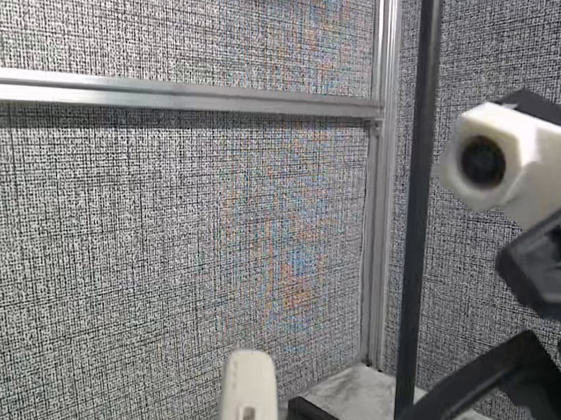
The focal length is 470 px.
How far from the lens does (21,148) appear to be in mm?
492

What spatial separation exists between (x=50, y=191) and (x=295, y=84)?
1.398 feet

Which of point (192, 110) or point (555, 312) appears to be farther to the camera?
point (192, 110)

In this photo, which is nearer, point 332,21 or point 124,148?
point 124,148

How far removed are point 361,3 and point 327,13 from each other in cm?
9.5

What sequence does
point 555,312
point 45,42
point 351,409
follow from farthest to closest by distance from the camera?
point 351,409
point 45,42
point 555,312

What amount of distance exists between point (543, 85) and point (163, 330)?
0.655m

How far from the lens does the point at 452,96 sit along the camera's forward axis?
848 millimetres

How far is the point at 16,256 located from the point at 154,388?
0.260 m

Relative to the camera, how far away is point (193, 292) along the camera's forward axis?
2.215 feet

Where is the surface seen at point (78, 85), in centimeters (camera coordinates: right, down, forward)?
(-22.2, -12.6, 49.7)

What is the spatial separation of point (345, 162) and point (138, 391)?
0.525 m

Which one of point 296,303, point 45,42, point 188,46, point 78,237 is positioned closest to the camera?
point 45,42

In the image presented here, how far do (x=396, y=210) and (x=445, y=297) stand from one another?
0.172 metres

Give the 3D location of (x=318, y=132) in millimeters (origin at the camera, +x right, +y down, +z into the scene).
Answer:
(62, -123, 833)

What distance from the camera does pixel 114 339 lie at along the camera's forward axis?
0.586 meters

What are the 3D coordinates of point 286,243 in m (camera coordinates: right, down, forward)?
(0.008, 0.057, 0.801)

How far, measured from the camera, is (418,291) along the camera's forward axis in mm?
540

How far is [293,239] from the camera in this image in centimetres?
81.4

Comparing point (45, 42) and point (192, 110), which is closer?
point (45, 42)

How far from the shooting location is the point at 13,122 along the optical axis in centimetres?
48.2

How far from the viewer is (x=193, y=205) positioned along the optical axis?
664 millimetres

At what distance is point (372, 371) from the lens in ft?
2.835
